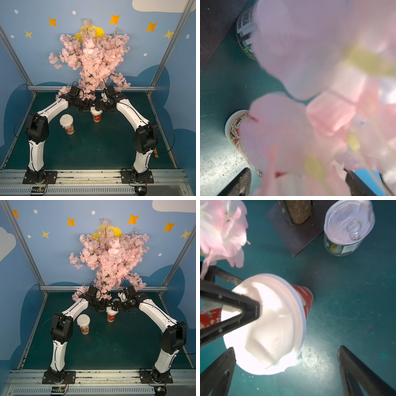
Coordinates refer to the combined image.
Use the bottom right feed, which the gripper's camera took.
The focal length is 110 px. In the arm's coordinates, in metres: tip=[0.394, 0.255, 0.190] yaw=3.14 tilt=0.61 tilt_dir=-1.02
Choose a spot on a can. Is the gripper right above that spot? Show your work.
Can: at (347, 228)
Spot straight below the gripper: (284, 355)
Offset right in the image ≈ 0.071 m
Offset up in the image ≈ 0.158 m
Image right, in the arm's axes = (cos(yaw), sin(yaw)) = (cos(3.14), sin(3.14)) = (-1.000, 0.002)
Image up, in the arm's axes = (-sin(yaw), cos(yaw)) = (-0.002, -1.000)
Move = offset right × image right + offset up × image up = 0.071 × (-1.000, 0.002) + 0.158 × (-0.002, -1.000) = (-0.071, -0.158) m
New position = tip + move = (0.394, 0.255) + (-0.071, -0.158) = (0.323, 0.097) m
Distance to move = √((-0.071)² + (-0.158)²) = 0.173 m
Lined up (within 0.02 m)? 0.173 ≥ 0.02, so no
